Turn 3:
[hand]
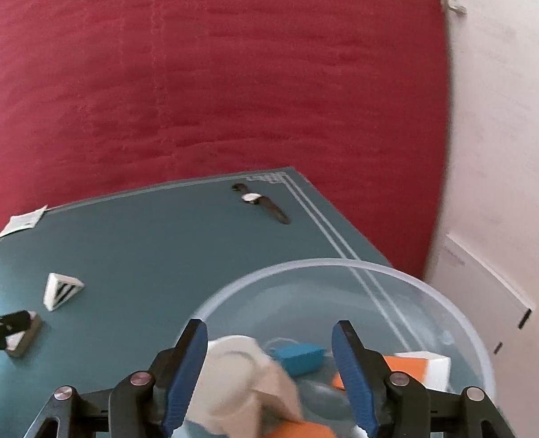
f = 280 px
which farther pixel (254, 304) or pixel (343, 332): pixel (254, 304)
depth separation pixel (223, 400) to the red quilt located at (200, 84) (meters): 0.408
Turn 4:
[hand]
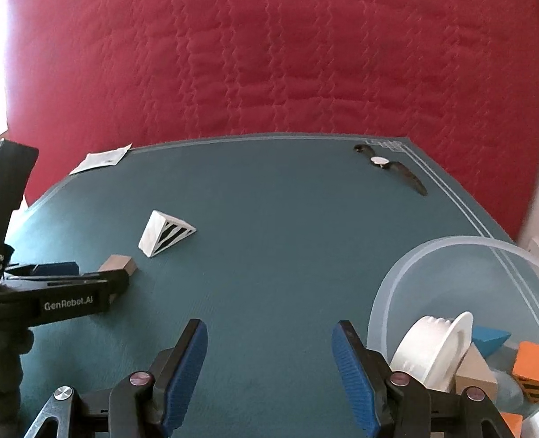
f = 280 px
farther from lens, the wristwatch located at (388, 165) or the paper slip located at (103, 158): paper slip
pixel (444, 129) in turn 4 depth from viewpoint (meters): 0.518
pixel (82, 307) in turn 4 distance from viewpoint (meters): 0.128
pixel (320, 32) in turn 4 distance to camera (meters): 0.458
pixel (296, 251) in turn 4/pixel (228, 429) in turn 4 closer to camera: pixel (228, 429) in turn 4
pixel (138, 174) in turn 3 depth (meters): 0.587
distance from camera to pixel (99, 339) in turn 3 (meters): 0.201
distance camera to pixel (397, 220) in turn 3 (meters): 0.761
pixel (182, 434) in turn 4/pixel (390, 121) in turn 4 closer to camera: pixel (182, 434) in turn 4
